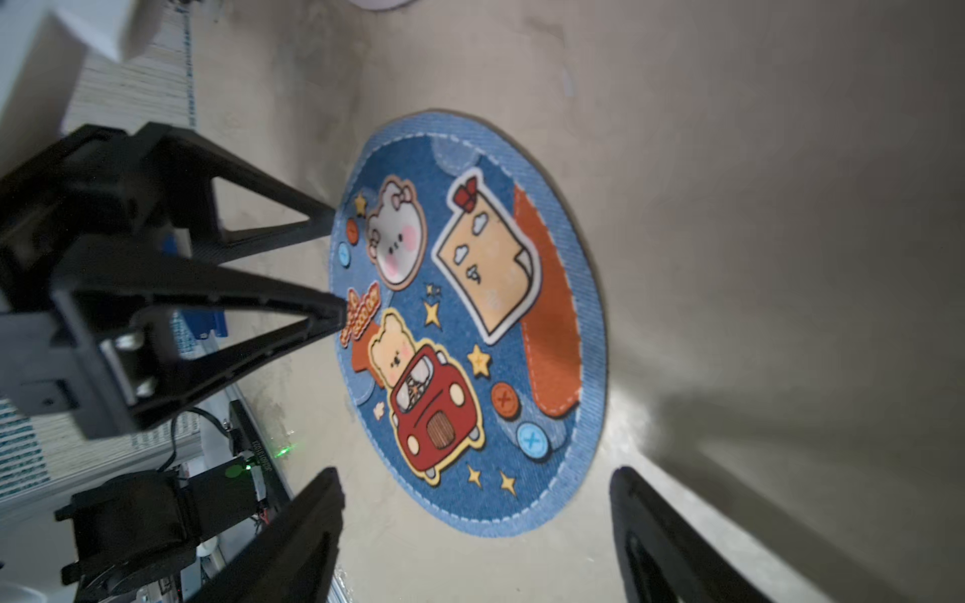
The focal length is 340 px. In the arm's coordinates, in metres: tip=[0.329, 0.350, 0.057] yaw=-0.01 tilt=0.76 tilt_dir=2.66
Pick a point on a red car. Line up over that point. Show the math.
Red car: pixel (433, 403)
Where the gripper would land: (553, 430)
Offset right in the image ≈ -0.068 m
Offset up in the image ≈ -0.011 m, ignoring height (the point only appears above the landing spot because of the viewpoint)
Image right, in the arm's axes = (cos(yaw), sin(yaw)) = (cos(-0.01), sin(-0.01)) = (1.000, -0.010)
Image up, in the arm's axes = (-sin(yaw), cos(yaw)) = (0.010, 1.000)
Move = offset right × image right + offset up × image up = -0.068 × (1.000, -0.010) + (-0.011) × (0.010, 1.000) = (-0.068, -0.010) m
New position = tip + move = (0.329, 0.350) + (-0.068, -0.010) = (0.261, 0.340) m
Length of the move = √((-0.068)² + (-0.010)²) = 0.069 m
Lined up to begin with (within 0.02 m)? 0.069 ≥ 0.02, so no
